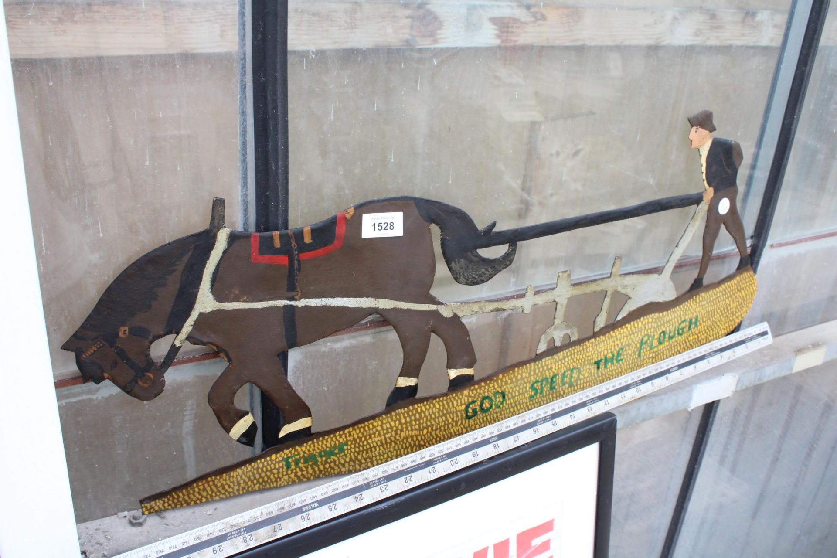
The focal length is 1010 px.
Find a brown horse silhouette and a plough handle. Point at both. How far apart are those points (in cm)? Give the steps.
Brown horse silhouette: pixel (283, 304), depth ≈ 102.3 cm
Plough handle: pixel (586, 221), depth ≈ 117.0 cm
Offset across the image ≈ 34.3 cm
Depth offset = 117.0 - 102.3 = 14.7 cm
Distance = √(offset across the image² + depth offset²) = √(34.3² + 14.7²) = 37.3 cm
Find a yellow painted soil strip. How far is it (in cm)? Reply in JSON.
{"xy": [485, 398], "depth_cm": 114.8}
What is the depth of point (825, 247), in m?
1.500
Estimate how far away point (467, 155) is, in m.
1.100
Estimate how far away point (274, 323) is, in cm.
102.5
